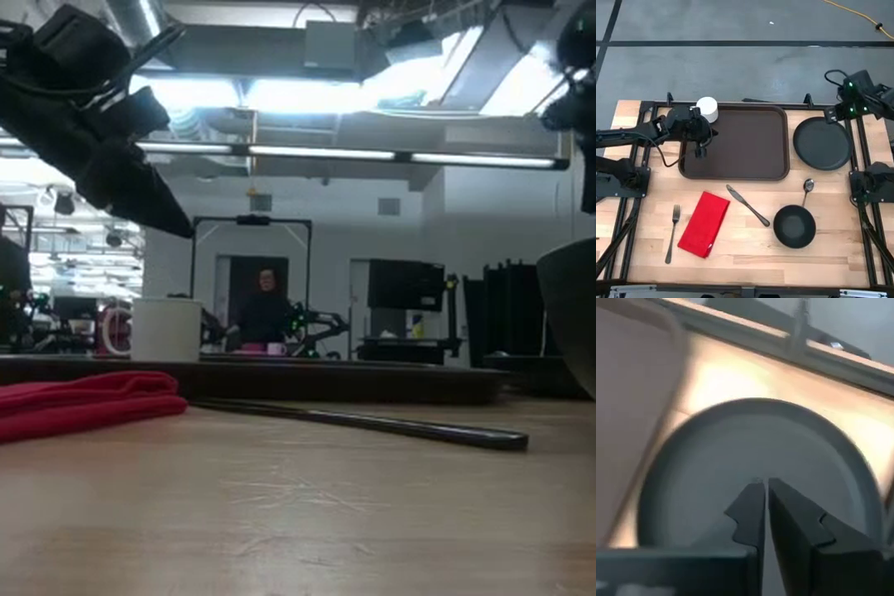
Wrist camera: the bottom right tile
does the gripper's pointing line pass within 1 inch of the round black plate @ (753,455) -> no
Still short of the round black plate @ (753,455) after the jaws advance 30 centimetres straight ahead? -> no
